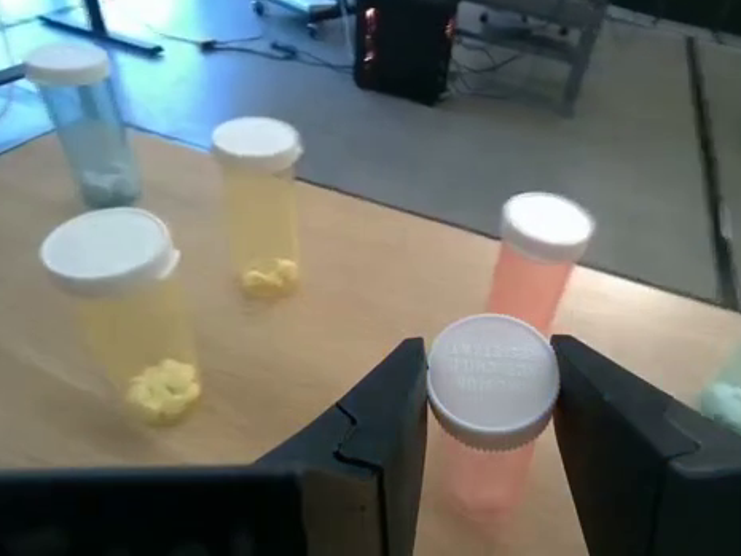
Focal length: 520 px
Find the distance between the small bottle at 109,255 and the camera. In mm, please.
115 millimetres
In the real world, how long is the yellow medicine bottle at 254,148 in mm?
67 millimetres
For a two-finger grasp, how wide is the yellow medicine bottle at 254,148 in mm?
23 millimetres
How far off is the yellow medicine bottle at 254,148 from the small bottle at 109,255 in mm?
57 millimetres
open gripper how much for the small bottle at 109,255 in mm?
26 millimetres
